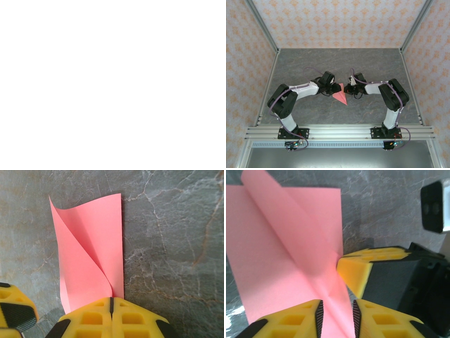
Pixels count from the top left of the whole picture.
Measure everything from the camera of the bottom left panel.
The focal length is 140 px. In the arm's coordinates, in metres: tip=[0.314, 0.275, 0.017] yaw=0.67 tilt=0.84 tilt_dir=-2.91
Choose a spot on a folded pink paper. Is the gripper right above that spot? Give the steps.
Folded pink paper: pixel (91, 250)
Where the gripper would land: (116, 303)
Error right in the image ≈ -0.021 m
Error up in the image ≈ 0.035 m
Image right, in the arm's axes = (cos(yaw), sin(yaw)) = (cos(0.67), sin(0.67)) = (0.784, 0.621)
Image up, in the arm's axes = (-sin(yaw), cos(yaw)) = (-0.621, 0.784)
Move = error right × image right + error up × image up = -0.021 × (0.784, 0.621) + 0.035 × (-0.621, 0.784) = (-0.038, 0.014) m
New position = tip + move = (0.314, 0.275) + (-0.038, 0.014) = (0.276, 0.289) m
Distance to move = √((-0.038)² + 0.014²) = 0.040 m
Lined up (within 0.02 m)? 0.040 ≥ 0.02, so no
